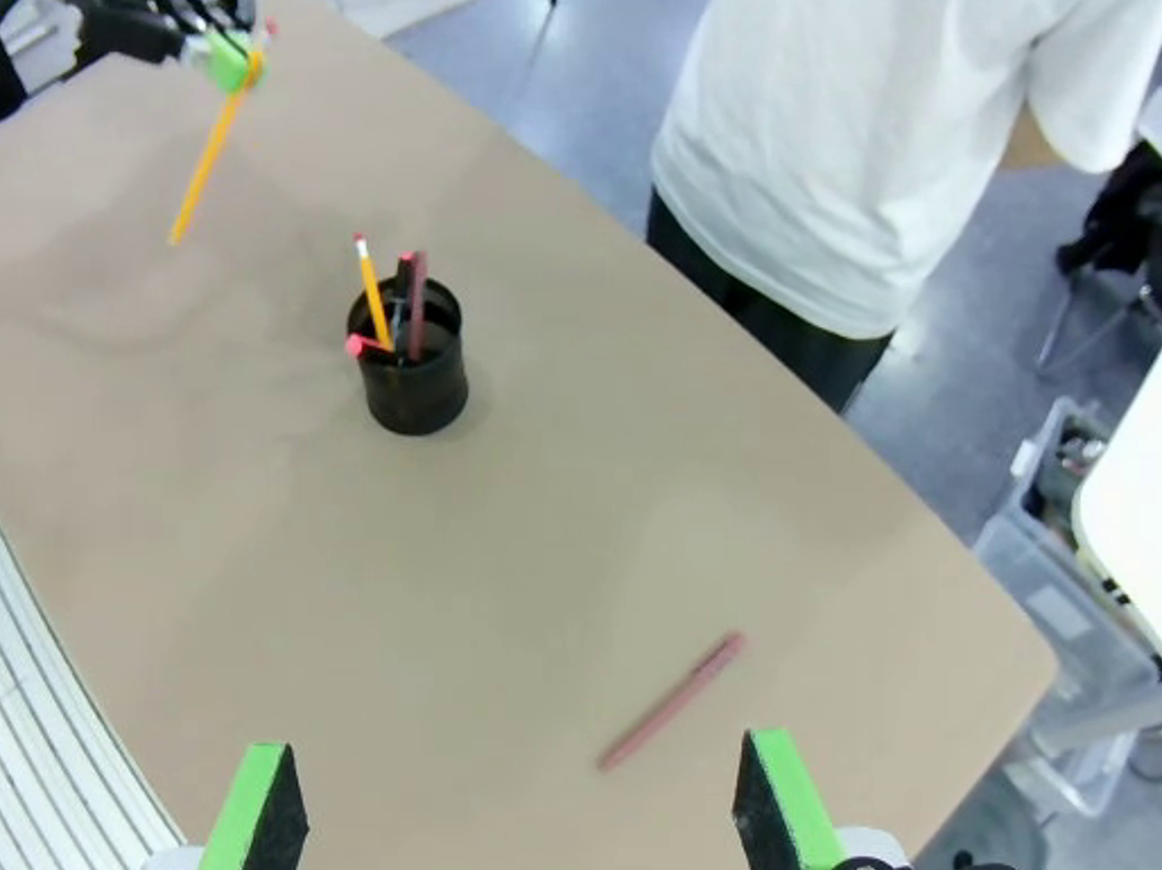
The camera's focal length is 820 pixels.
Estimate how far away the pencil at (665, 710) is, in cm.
59.4
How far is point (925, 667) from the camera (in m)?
0.568
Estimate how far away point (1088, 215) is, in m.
1.718
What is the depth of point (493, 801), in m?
0.541
